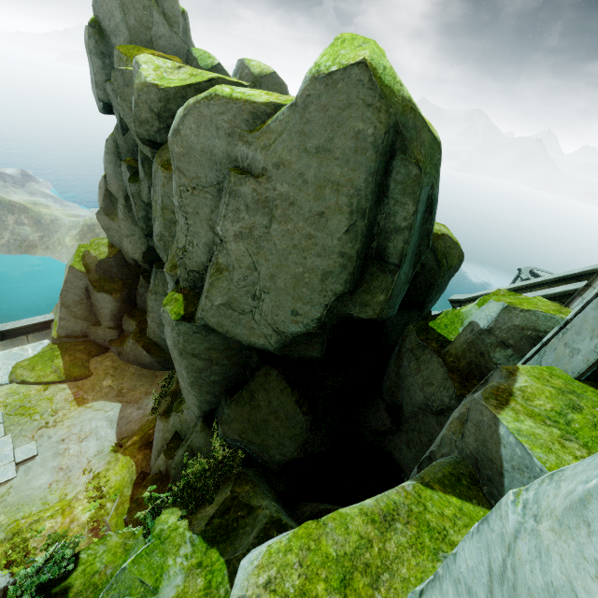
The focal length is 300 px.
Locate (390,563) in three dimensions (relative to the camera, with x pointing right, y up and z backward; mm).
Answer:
(729, -2120, -2393)

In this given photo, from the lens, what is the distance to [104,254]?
19.1m

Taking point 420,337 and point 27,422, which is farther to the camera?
point 27,422

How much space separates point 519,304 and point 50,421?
68.7 ft

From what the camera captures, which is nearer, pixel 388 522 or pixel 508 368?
pixel 388 522

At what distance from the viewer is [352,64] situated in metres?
4.09

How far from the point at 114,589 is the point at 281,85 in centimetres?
1467

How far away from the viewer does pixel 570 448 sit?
2971 mm

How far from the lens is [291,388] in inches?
266

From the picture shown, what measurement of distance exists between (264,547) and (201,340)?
5.04 meters

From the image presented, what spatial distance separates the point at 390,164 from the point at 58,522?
17.3 m

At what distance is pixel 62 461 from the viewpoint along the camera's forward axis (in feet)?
47.3

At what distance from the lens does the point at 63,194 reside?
7206cm

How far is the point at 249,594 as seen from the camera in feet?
6.77

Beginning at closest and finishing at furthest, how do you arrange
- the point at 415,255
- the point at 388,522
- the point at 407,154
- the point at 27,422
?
the point at 388,522, the point at 407,154, the point at 415,255, the point at 27,422

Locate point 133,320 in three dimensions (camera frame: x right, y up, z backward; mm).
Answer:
(-11024, -1460, -19875)

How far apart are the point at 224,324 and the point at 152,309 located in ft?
47.3

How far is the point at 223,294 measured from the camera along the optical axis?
5.96m

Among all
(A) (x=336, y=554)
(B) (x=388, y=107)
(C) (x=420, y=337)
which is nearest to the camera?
(A) (x=336, y=554)

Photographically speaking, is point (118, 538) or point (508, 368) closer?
point (508, 368)

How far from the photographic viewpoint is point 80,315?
19656mm

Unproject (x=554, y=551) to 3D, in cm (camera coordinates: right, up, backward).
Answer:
(108, -107, -126)

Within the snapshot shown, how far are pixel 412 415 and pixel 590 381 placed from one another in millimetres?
3303
